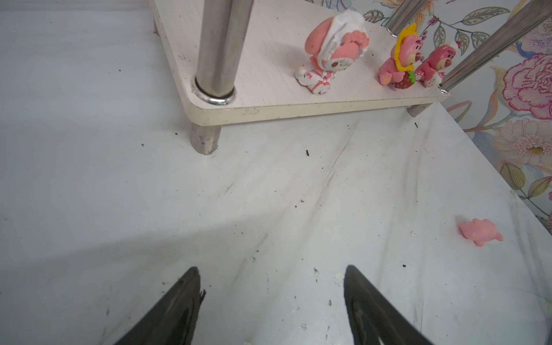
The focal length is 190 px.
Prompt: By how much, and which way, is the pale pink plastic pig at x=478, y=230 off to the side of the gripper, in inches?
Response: Probably 11.6 in right.

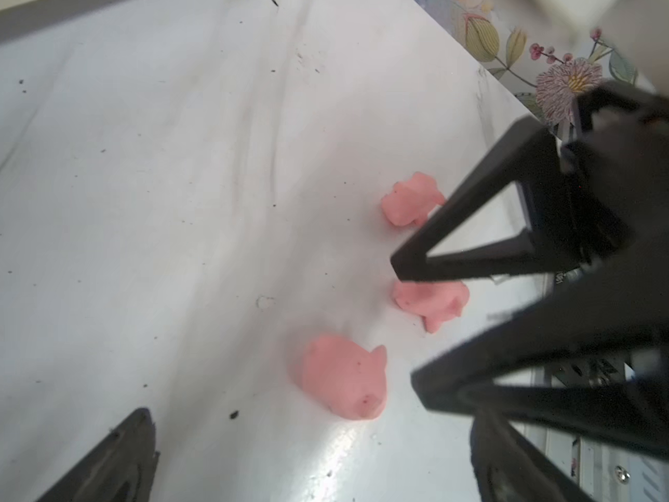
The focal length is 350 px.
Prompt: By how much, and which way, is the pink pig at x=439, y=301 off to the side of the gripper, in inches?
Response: Probably 3.0 in right.

